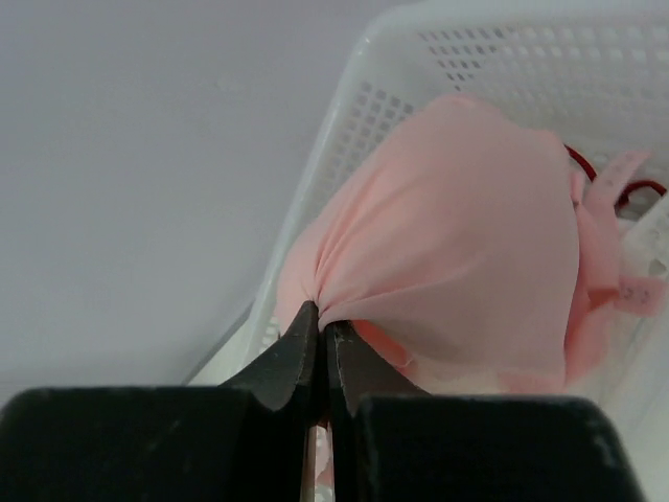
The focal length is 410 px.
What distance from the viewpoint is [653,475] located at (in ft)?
0.714

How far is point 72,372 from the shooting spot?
0.608 m

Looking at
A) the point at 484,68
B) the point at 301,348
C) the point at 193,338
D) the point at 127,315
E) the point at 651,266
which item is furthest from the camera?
the point at 193,338

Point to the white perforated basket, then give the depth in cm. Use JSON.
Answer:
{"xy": [502, 52], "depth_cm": 25.8}

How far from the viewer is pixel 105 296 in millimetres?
490

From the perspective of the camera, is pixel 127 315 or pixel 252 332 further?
pixel 127 315

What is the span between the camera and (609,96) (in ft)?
0.780

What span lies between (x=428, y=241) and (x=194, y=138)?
282mm

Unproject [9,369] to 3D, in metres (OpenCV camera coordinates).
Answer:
(-0.445, 0.158, 0.555)

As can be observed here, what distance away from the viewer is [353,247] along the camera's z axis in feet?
0.462

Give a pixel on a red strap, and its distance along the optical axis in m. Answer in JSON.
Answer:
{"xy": [627, 188], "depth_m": 0.231}

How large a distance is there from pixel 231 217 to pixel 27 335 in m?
0.313

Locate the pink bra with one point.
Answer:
(471, 229)

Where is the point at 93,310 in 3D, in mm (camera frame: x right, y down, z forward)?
(-299, 69, 504)

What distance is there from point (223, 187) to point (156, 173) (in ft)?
0.208

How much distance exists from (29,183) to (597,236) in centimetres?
42.1

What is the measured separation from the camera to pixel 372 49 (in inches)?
11.91

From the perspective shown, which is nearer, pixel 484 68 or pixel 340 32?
pixel 484 68

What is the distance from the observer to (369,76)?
0.314m

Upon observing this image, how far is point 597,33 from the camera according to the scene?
20.3 cm
